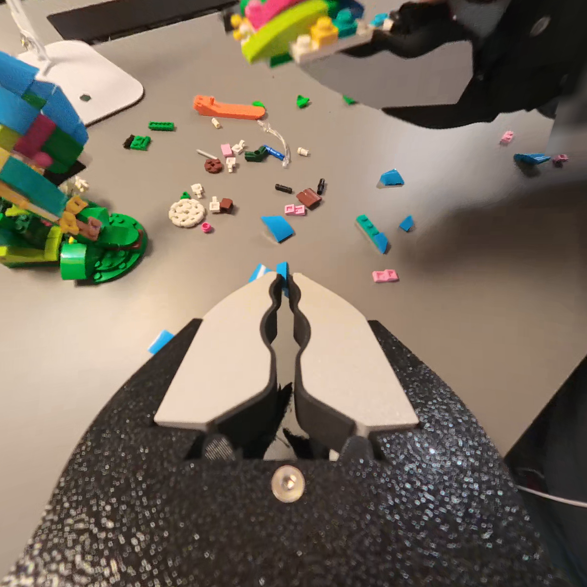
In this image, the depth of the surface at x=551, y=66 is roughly 133 millimetres.
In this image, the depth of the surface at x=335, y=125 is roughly 289 millimetres.
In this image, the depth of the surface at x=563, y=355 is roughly 189 millimetres.
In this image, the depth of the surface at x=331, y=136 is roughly 281 millimetres.
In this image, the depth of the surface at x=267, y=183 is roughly 247 millimetres.
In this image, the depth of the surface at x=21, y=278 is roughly 190 millimetres.
